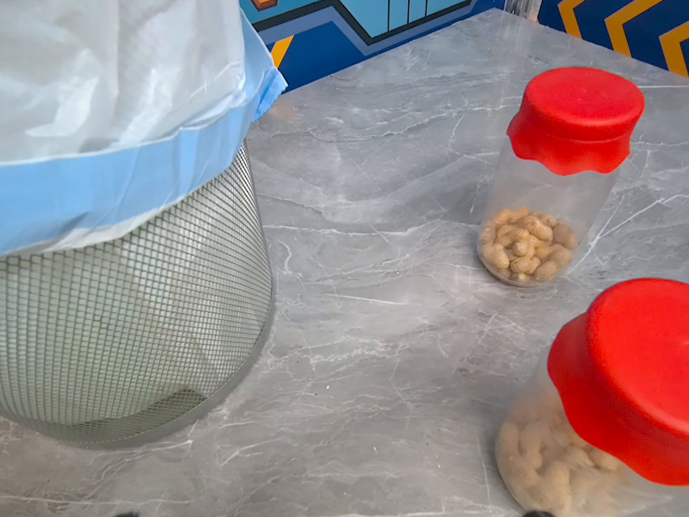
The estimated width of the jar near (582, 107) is 2.8 in.
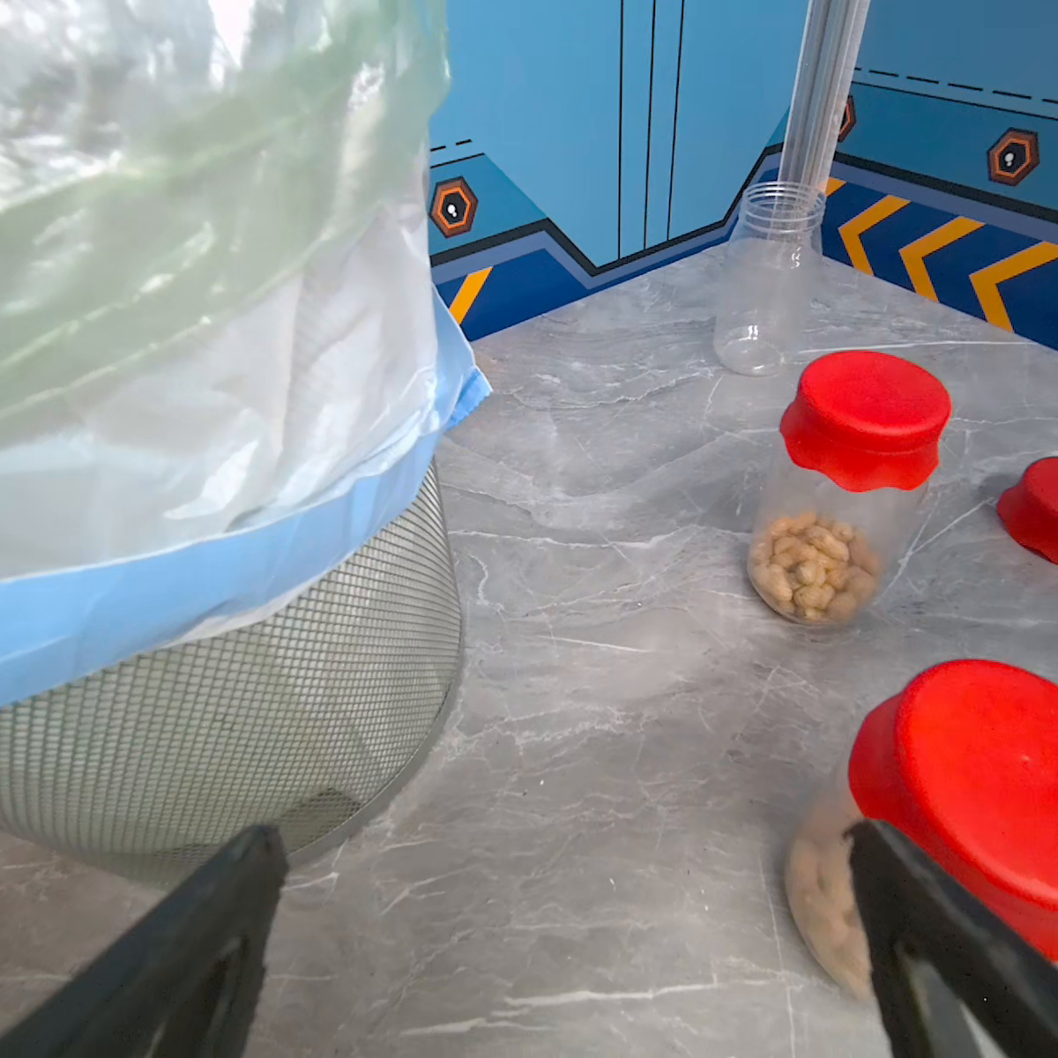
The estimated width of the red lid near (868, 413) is 2.6 in.
